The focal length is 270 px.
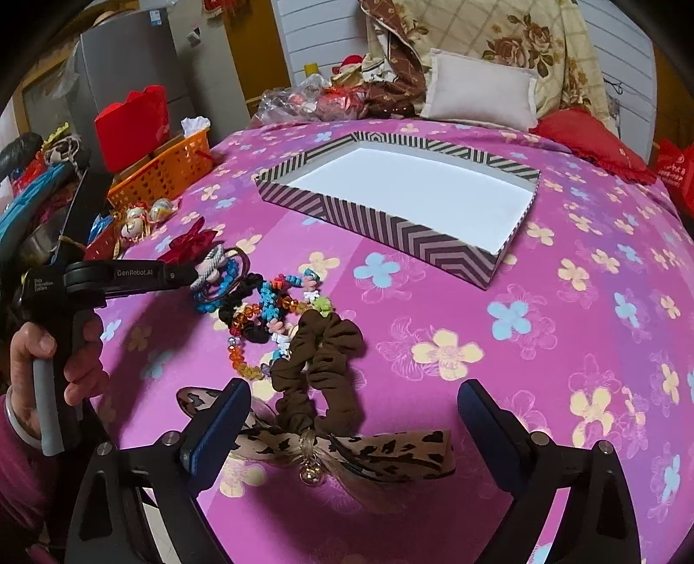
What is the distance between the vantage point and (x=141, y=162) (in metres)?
0.386

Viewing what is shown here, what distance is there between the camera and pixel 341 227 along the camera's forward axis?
0.900 ft

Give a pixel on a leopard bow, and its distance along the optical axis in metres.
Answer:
(347, 451), 0.111 metres

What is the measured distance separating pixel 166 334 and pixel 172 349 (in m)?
0.026

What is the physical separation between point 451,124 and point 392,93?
37.2cm

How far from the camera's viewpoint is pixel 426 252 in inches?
8.31

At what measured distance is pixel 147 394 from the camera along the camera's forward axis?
0.177 meters

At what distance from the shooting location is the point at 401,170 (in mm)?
348

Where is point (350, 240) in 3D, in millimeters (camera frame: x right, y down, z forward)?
(1, -66, 257)

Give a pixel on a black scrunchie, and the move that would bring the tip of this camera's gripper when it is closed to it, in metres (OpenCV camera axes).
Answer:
[256,332], offset (-0.070, -0.018, 0.060)

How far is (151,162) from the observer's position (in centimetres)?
38.6

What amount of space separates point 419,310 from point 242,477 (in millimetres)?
166

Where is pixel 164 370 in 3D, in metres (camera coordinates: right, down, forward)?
(-0.163, 0.055, 0.190)

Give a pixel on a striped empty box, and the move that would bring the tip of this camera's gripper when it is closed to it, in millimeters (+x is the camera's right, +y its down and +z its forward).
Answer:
(391, 230), offset (35, -103, 92)

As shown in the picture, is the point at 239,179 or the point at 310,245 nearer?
the point at 310,245

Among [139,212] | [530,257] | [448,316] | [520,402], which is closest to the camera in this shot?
[520,402]

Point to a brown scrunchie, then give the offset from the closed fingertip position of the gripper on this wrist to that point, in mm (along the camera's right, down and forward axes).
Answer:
[323, 347], offset (-16, -14, 21)

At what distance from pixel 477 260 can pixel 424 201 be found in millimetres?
143

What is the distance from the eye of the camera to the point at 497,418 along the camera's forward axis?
76 millimetres

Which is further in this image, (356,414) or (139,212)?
(139,212)

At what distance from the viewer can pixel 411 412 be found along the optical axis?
146 mm
